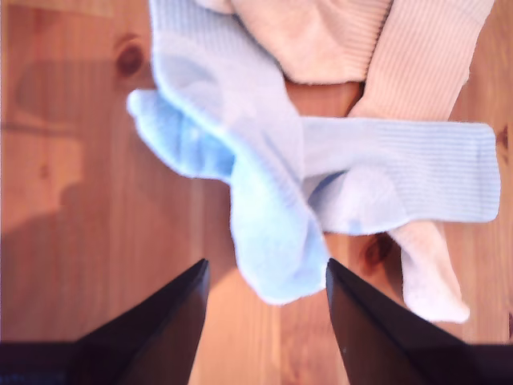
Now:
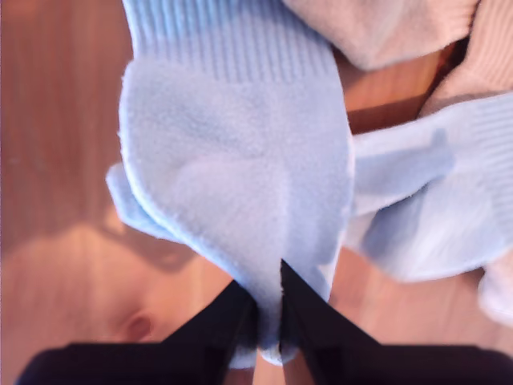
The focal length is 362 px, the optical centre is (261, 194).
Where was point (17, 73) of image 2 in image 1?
[71, 153]
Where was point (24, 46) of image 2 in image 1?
[77, 135]
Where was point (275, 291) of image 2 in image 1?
moved
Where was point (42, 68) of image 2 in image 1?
[88, 149]
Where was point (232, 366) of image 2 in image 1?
on the gripper
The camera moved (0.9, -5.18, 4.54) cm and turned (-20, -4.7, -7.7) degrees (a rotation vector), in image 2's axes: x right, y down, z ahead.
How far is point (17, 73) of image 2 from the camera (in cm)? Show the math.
Same point in image 1: (71, 153)
Lens distortion: small
Without the rotation = (71, 153) rotated by (20, 4.7, 7.7) degrees = (104, -8)
Parallax in x = 104 - 17 = 87 px
Pixels from centre = 104 - 261 = -157 px
Depth = (focal length * move right - pixels from centre * move ahead) / parallax = (362 * 0.9 - (-157) * 4.54) / 87 = (325.8 - (-712.78)) / 87 = 1038.58 / 87 = 11.9 cm
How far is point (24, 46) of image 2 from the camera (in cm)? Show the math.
Same point in image 1: (77, 135)
Lens distortion: small
Without the rotation = (77, 135) rotated by (20, 4.7, 7.7) degrees = (110, -29)
Parallax in x = 110 - 24 = 86 px
Pixels from centre = 110 - 261 = -151 px
Depth = (focal length * move right - pixels from centre * move ahead) / parallax = (362 * 0.9 - (-151) * 4.54) / 86 = (325.8 - (-685.54)) / 86 = 1011.34 / 86 = 11.8 cm
